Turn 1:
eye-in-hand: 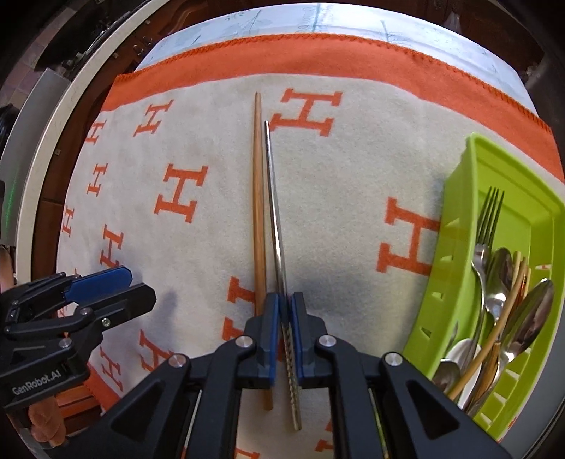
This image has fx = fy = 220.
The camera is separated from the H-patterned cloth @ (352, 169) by five inches.
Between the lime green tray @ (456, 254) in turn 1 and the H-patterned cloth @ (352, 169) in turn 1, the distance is three inches.
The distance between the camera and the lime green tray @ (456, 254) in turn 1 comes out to three inches.
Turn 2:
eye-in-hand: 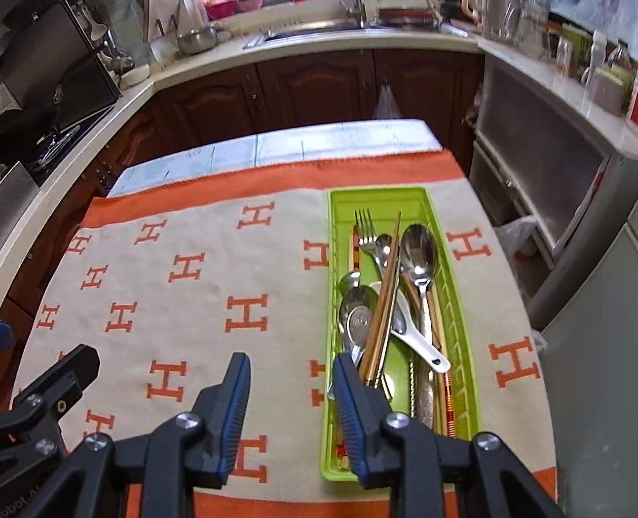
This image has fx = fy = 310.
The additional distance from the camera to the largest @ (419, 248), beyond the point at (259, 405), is two inches.
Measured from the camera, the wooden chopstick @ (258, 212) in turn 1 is five inches away.
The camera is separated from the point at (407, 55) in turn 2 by thirty-one inches.
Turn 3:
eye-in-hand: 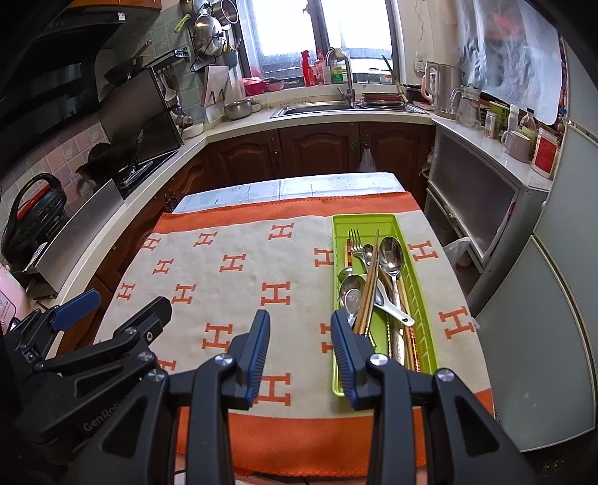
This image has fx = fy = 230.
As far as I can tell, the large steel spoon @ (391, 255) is thirteen inches from the camera.
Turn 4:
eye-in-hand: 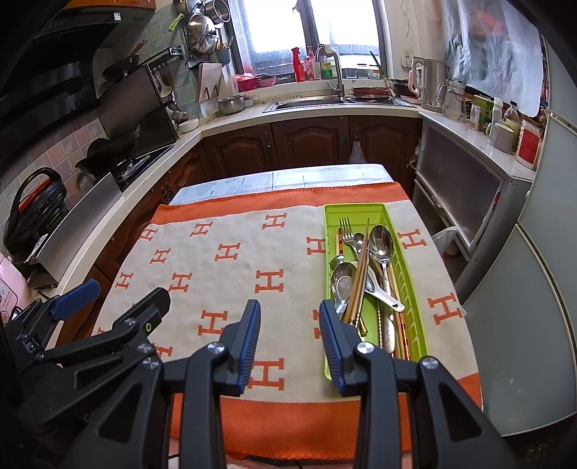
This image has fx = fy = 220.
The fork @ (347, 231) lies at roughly fifteen inches from the camera.
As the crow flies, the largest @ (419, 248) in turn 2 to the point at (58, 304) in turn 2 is twenty inches.
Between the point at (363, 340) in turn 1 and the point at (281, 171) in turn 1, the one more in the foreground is the point at (363, 340) in turn 1.
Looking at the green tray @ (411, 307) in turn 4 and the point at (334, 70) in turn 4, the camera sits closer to the green tray @ (411, 307) in turn 4.
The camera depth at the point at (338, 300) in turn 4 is eleven inches.
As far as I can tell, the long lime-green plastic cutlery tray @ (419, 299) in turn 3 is ten inches from the camera.
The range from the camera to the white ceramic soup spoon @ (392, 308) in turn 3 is eleven inches.
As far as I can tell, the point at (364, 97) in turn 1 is five inches from the camera.
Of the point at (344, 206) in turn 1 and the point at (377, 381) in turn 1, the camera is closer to the point at (377, 381) in turn 1.
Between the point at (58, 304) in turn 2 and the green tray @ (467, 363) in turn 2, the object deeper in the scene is the point at (58, 304) in turn 2.
